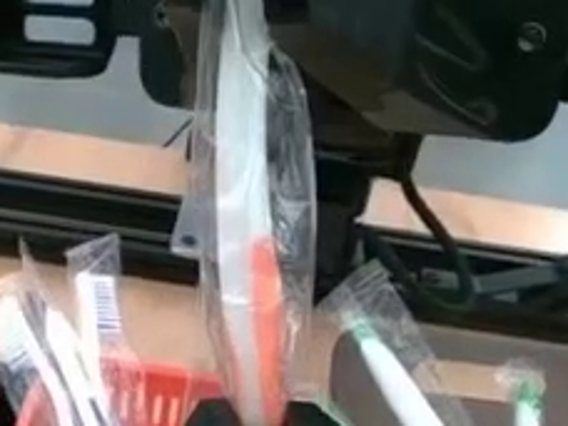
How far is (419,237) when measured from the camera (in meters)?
0.53

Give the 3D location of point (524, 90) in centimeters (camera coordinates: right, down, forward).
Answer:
(3.9, -2.0, 14.2)

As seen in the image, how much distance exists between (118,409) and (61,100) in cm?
251.0

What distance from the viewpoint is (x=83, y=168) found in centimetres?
57.0

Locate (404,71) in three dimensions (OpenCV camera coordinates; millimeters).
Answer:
(17, -20, 120)

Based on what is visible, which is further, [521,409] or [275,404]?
[521,409]

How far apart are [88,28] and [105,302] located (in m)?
0.17

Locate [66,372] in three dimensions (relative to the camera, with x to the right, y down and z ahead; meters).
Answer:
(-0.084, 0.061, 0.300)

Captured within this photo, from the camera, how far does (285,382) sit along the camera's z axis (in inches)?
3.96

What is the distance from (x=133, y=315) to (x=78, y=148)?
19.9 centimetres

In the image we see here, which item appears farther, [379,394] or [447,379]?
[447,379]

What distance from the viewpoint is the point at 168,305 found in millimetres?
455

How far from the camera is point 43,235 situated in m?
0.47

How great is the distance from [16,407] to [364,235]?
0.27 m

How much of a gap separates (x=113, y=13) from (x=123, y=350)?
0.565 ft

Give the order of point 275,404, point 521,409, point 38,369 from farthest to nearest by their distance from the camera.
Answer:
point 521,409, point 38,369, point 275,404

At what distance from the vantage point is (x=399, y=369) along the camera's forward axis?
311 mm

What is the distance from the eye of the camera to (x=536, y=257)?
1.757ft

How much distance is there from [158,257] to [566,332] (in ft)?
0.79

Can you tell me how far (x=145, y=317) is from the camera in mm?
443

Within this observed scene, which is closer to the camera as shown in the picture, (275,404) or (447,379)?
(275,404)

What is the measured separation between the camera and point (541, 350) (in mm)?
345

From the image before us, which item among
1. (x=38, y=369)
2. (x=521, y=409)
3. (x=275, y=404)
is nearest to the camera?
(x=275, y=404)
